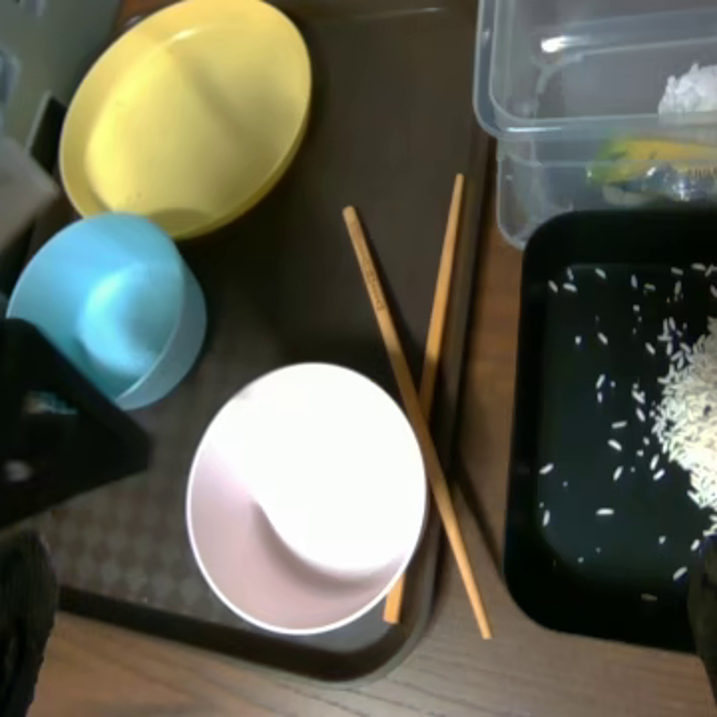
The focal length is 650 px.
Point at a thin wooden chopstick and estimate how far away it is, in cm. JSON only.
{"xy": [482, 626], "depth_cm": 29.5}
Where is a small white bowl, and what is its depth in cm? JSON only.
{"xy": [305, 506], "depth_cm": 33.6}
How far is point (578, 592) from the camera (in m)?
0.292
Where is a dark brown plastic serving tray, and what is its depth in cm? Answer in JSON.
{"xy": [395, 138], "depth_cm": 38.6}
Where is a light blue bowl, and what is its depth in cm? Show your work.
Position in the image: (106, 295)
Edge pixels: (48, 243), (193, 361)
Size in the image = √((193 - 48)² + (361 - 243)²) = 187 px
True size ≈ 11.5 cm
Depth = focal length × true size / size in the image = 650 × 11.5 / 187 = 40.0 cm
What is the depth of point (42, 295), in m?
0.389
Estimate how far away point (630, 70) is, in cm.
35.6
